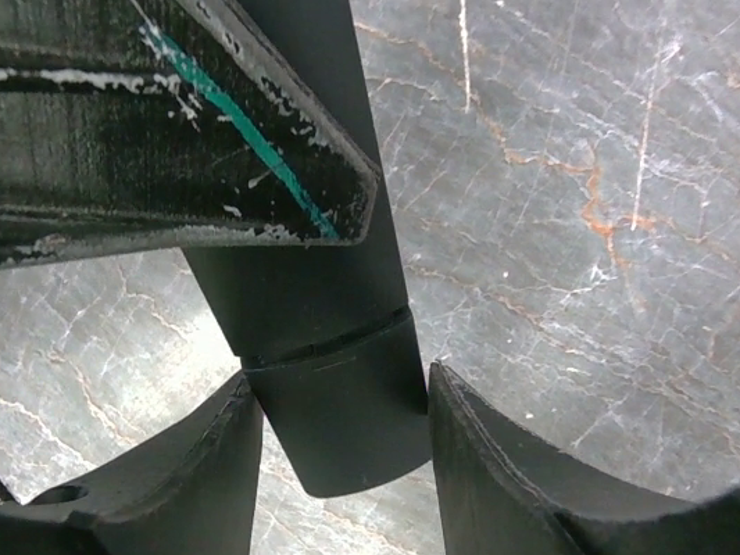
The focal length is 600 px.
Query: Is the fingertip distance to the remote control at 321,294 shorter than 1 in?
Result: No.
